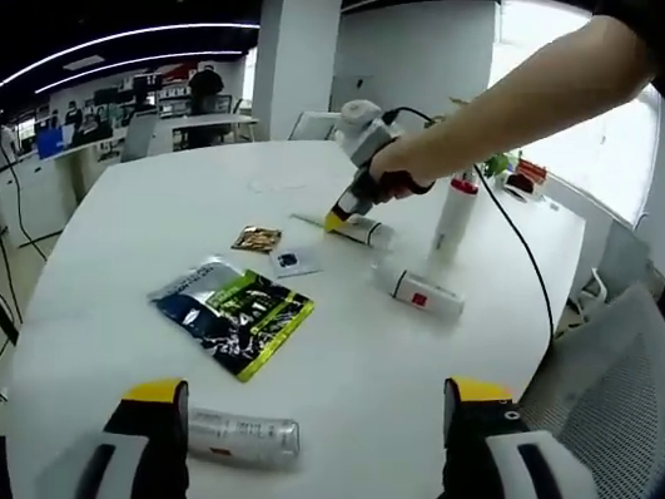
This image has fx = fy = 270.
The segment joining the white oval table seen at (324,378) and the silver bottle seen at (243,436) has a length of 0.095 m.
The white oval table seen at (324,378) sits 0.211 m from the camera.
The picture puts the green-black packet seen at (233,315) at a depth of 0.250 m.
